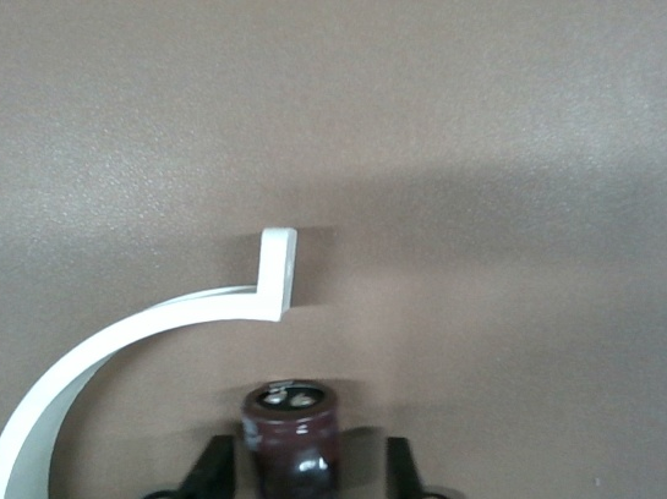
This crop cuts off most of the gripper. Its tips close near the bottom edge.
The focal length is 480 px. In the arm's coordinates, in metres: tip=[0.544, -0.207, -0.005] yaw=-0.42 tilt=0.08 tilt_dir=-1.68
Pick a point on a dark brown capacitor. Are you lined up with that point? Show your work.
Dark brown capacitor: pixel (295, 477)
Spot straight below the gripper: (308, 478)
Gap right in the picture ~ -0.002 m
Gap up in the picture ~ 0.015 m
Picture right, in the arm's axes = (cos(yaw), sin(yaw)) = (cos(-0.42), sin(-0.42)) = (0.913, -0.408)
Picture up, in the arm's axes = (-sin(yaw), cos(yaw)) = (0.408, 0.913)
Move = gap right * picture right + gap up * picture up = -0.002 * (0.913, -0.408) + 0.015 * (0.408, 0.913) = (0.004, 0.015) m
Target = tip + move = (0.544, -0.207) + (0.004, 0.015) = (0.548, -0.192) m
Distance to move = sqrt(0.004**2 + 0.015**2) = 0.016 m
Lined up (within 0.02 m)? 0.016 < 0.02, so yes
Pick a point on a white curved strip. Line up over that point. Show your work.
White curved strip: pixel (126, 336)
Spot straight below the gripper: (308, 478)
Gap right in the picture ~ -0.048 m
Gap up in the picture ~ 0.058 m
Picture right, in the arm's axes = (cos(yaw), sin(yaw)) = (cos(-0.42), sin(-0.42)) = (0.913, -0.408)
Picture up, in the arm's axes = (-sin(yaw), cos(yaw)) = (0.408, 0.913)
Move = gap right * picture right + gap up * picture up = -0.048 * (0.913, -0.408) + 0.058 * (0.408, 0.913) = (-0.020, 0.073) m
Target = tip + move = (0.544, -0.207) + (-0.020, 0.073) = (0.524, -0.134) m
Distance to move = sqrt((-0.020)**2 + 0.073**2) = 0.076 m
Already lined up (within 0.02 m)? 0.076 >= 0.02, so no
